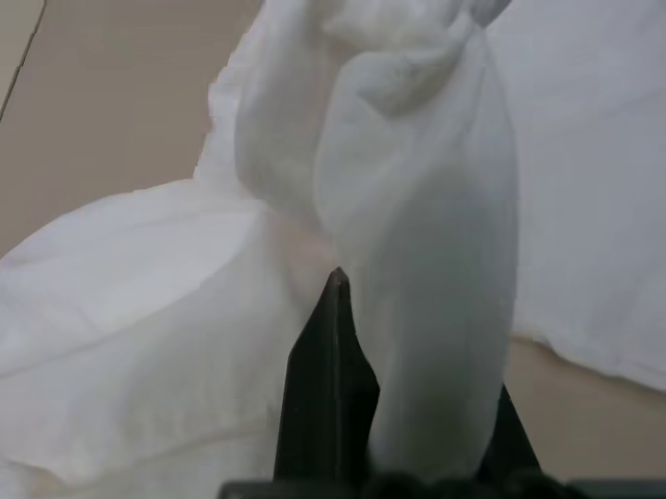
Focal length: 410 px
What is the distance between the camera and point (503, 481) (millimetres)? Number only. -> 61
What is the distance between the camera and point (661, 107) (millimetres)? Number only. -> 229
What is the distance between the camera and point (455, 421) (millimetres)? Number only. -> 75
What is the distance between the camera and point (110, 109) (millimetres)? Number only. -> 238
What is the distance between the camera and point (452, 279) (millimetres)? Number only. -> 96
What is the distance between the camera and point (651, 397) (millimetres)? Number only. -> 179
